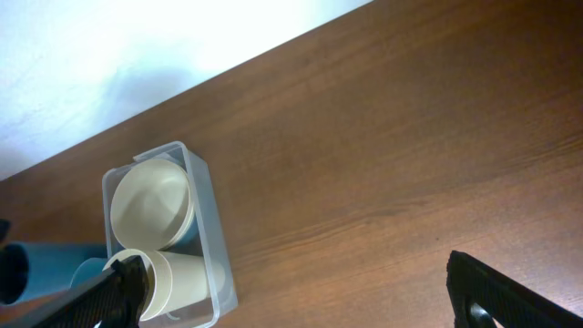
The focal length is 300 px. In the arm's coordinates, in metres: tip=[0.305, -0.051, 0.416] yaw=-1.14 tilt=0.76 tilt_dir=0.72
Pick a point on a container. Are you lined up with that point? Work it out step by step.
Container: pixel (203, 245)
Spot straight below the gripper: (358, 257)
Error right in the image ≈ -0.234 m
Error up in the image ≈ 0.016 m
Image right, in the arm's axes = (cos(yaw), sin(yaw)) = (cos(-1.14), sin(-1.14)) = (0.418, -0.909)
Image up, in the arm's axes = (-sin(yaw), cos(yaw)) = (0.909, 0.418)
Move = error right × image right + error up × image up = -0.234 × (0.418, -0.909) + 0.016 × (0.909, 0.418) = (-0.083, 0.219) m
Goal = tip + move = (0.305, -0.051) + (-0.083, 0.219) = (0.222, 0.168) m
Length of the move = √((-0.083)² + 0.219²) = 0.234 m
Lined up (within 0.02 m)? 0.234 ≥ 0.02, so no
